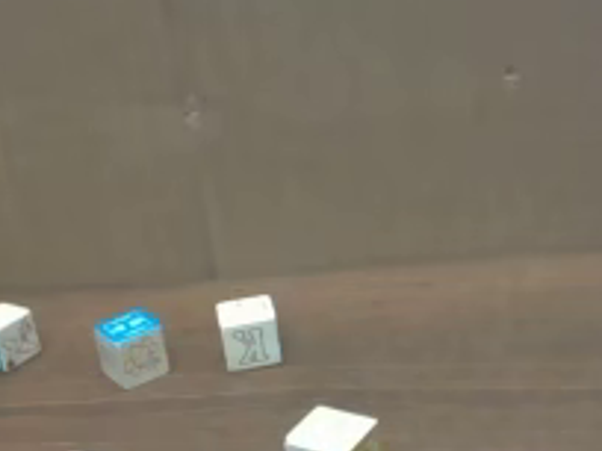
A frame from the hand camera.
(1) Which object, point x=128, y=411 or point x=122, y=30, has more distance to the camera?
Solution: Point x=122, y=30.
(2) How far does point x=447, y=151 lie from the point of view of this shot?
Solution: 0.613 m.
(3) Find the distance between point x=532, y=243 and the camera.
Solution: 0.627 m.
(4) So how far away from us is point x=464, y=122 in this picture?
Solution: 0.604 m.
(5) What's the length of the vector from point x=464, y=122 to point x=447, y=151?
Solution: 0.021 m.
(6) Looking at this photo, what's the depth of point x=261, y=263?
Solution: 0.653 m.
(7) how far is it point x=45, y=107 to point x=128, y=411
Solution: 0.235 m.
